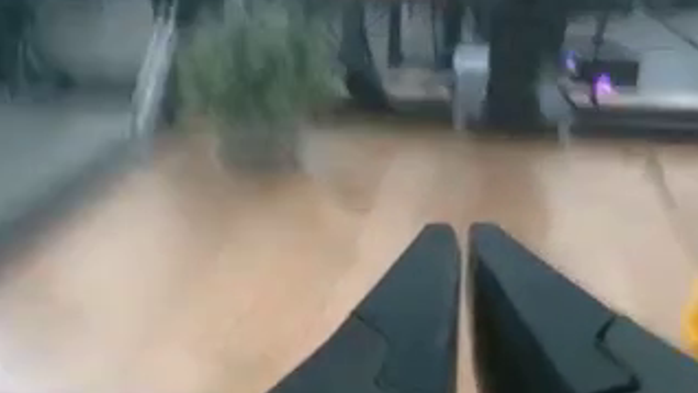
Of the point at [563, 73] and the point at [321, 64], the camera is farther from the point at [563, 73].
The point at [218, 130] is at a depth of 63.0 cm.
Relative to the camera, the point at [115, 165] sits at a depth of 65.5 cm.
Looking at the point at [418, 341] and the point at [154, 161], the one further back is the point at [154, 161].
